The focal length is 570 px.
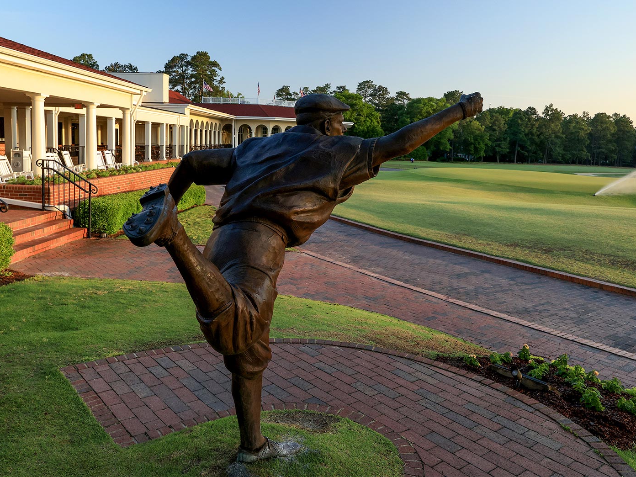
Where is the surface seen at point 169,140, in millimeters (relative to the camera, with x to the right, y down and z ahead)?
(-11879, -7820, 45247)

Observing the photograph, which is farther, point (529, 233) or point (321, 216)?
point (529, 233)

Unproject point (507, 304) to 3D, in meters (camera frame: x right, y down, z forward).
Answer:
(3.16, 1.09, 9.67)

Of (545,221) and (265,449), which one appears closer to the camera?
(265,449)

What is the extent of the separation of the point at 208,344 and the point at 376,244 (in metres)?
9.33

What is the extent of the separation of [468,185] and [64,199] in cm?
3049

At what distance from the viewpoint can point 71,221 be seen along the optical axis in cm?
1214

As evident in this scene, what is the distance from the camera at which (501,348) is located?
737cm

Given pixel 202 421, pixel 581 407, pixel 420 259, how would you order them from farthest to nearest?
pixel 420 259, pixel 581 407, pixel 202 421

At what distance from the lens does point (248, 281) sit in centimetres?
269

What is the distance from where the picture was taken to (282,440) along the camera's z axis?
3.72m

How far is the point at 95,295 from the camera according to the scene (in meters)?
7.43

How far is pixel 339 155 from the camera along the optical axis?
296cm

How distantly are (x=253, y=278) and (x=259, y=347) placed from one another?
0.46 metres

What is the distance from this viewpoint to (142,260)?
10805 millimetres

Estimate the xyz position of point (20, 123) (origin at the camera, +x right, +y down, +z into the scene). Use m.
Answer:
(-12.85, -4.99, 24.27)

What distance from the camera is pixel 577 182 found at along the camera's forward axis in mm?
41941

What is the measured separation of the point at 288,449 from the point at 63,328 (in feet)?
11.8

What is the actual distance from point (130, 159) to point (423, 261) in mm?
14998

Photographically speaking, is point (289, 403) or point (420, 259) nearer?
point (289, 403)

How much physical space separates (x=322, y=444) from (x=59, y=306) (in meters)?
4.36

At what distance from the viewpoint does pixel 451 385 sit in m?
5.38

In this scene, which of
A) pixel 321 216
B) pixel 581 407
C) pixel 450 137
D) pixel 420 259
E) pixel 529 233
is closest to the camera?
pixel 321 216
